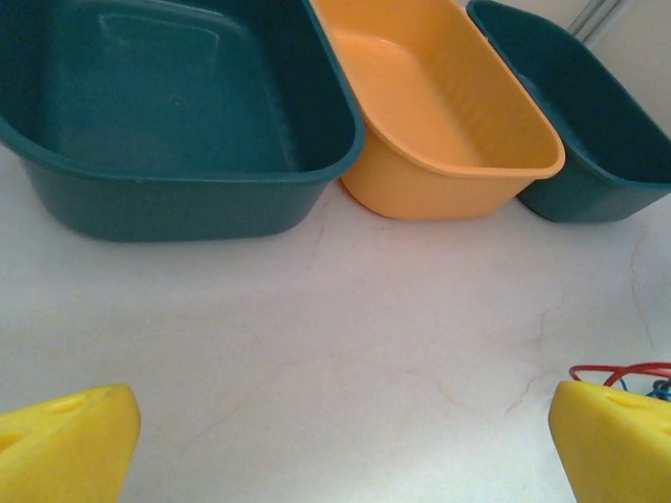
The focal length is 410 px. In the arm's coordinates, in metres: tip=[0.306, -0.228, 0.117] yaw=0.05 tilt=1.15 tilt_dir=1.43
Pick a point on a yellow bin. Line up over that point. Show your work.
Yellow bin: pixel (459, 138)
Spot straight below the gripper: (250, 476)
Offset right in the image ≈ 0.146 m
Offset up in the image ≈ 0.267 m
Image right, in the arm's axes = (cos(yaw), sin(yaw)) = (cos(0.05), sin(0.05)) = (0.999, 0.050)
Image up, in the arm's axes = (-sin(yaw), cos(yaw)) = (-0.050, 0.999)
Move = offset right × image right + offset up × image up = 0.146 × (0.999, 0.050) + 0.267 × (-0.050, 0.999) = (0.133, 0.274) m
Target = tip + move = (0.306, -0.228) + (0.133, 0.274) = (0.439, 0.046) m
Length of the move = √(0.133² + 0.274²) = 0.305 m
Lined up before the move (within 0.02 m)? 0.305 ≥ 0.02, so no
